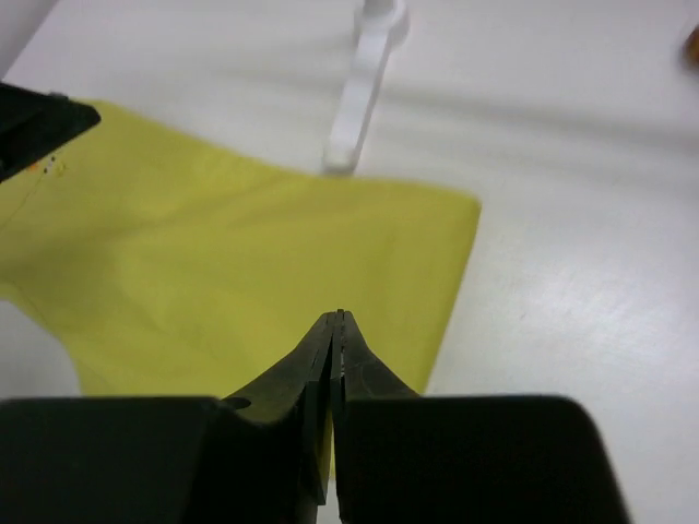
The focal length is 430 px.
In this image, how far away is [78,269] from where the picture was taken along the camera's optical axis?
1.512 ft

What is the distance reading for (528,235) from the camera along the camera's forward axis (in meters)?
0.364

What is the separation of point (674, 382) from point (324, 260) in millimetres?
279

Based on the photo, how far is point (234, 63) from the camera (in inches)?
20.80

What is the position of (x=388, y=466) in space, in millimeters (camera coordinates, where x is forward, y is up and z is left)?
(30, -14, -3)

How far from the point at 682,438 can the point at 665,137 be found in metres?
0.244

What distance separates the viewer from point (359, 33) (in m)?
0.453

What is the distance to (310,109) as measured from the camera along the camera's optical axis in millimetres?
472

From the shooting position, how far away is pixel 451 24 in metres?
0.468

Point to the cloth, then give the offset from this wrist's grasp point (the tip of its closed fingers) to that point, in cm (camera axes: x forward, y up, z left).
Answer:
(218, 262), offset (26.7, 2.2, 12.3)

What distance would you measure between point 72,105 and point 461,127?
0.324 metres

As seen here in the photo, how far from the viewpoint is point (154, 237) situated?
449 mm

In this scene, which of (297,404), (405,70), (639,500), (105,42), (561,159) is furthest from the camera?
(105,42)

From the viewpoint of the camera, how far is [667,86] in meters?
0.381

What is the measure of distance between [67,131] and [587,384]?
1.331 ft

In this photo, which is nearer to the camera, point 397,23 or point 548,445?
point 548,445

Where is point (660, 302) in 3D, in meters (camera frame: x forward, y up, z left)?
(0.321, -0.028, -0.232)

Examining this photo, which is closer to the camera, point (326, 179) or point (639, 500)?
point (639, 500)
